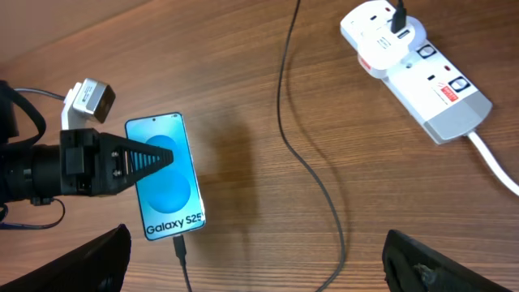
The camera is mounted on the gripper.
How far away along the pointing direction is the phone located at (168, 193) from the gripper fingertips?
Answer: About 0.185 meters.
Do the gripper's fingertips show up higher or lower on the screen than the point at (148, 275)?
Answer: Higher.
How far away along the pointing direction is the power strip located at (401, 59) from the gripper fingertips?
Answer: About 0.242 meters.
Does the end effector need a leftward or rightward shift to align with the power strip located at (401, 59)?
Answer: Right.
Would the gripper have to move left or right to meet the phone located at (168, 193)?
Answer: Left.
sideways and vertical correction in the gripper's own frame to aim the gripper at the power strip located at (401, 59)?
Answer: Right by 0.163 meters, up by 0.036 meters.
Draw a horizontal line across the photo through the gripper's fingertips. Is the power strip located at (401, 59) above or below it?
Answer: Above.
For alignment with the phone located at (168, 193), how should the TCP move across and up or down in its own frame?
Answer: Left by 0.105 meters, down by 0.108 meters.
